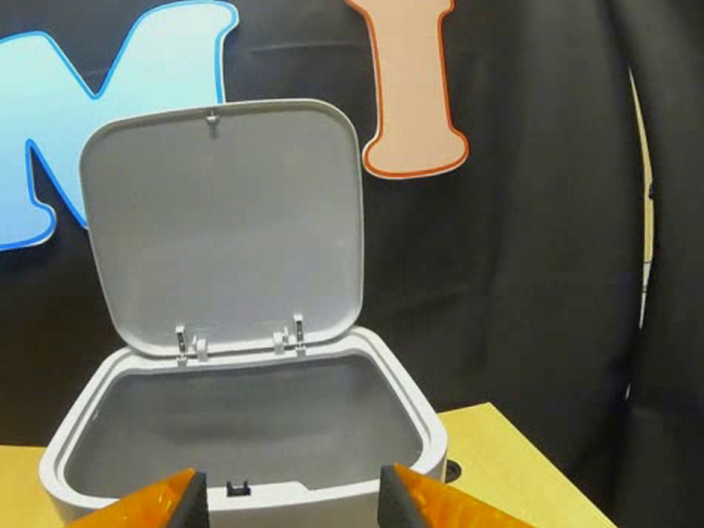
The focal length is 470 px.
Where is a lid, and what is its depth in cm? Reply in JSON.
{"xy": [221, 184], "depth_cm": 29.2}
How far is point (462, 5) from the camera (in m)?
0.504
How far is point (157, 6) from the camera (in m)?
0.463
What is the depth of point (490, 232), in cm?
58.3
